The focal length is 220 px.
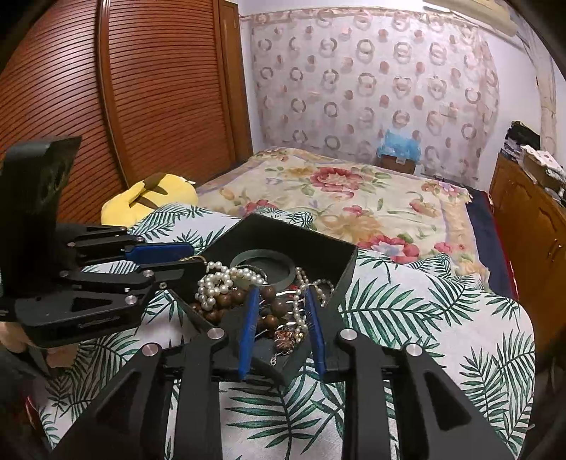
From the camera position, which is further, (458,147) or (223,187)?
(458,147)

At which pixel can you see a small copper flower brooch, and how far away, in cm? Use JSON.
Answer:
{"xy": [285, 338], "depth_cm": 17.3}

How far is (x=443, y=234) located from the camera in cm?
67.8

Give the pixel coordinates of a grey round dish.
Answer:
[264, 269]

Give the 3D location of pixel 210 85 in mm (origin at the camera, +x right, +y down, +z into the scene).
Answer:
(-395, -844, 934)

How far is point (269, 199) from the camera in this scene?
943 millimetres

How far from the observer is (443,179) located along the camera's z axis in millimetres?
1496

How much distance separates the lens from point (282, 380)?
131 mm

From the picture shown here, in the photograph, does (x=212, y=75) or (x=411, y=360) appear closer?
(x=411, y=360)

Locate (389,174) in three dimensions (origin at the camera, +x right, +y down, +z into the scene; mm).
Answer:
(599, -357, 1078)

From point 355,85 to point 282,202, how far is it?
4.633ft

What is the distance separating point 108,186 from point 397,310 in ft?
3.297

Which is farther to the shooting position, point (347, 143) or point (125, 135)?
point (347, 143)

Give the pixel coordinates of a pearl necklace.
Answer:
[212, 283]

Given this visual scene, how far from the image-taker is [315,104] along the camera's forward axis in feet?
5.619

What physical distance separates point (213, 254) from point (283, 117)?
2.095 metres

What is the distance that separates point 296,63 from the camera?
4.941ft

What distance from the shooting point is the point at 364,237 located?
0.696 meters

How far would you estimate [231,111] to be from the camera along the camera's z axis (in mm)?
1138

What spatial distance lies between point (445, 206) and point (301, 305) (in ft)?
3.364
